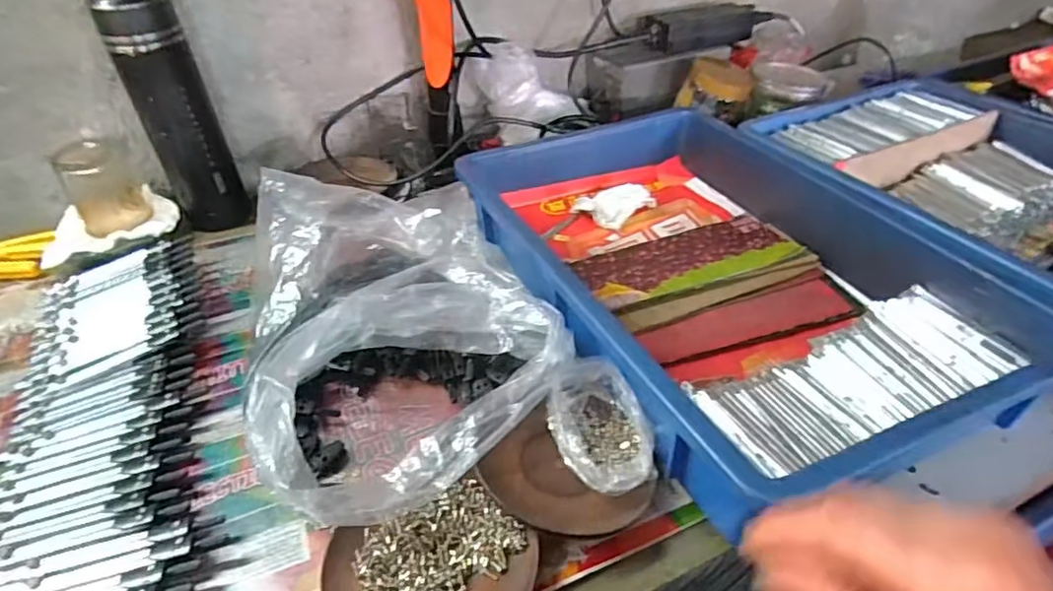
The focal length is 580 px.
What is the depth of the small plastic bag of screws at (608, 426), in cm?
37.2
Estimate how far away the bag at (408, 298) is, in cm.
44.3
